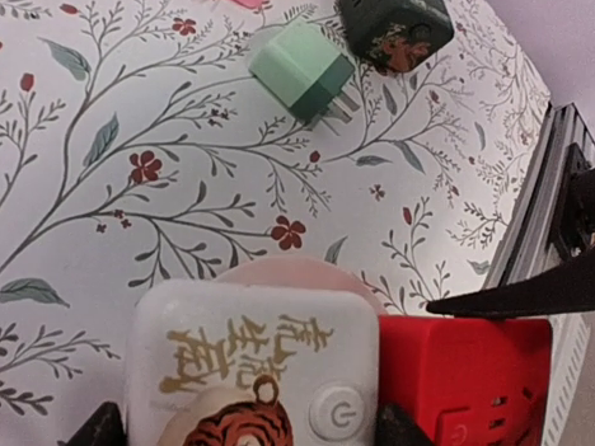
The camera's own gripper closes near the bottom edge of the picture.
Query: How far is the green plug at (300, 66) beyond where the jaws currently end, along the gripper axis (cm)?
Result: 15.9cm.
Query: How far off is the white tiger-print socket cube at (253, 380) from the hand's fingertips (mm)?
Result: 20mm.
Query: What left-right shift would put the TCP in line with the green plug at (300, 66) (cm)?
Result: 2.6cm right.
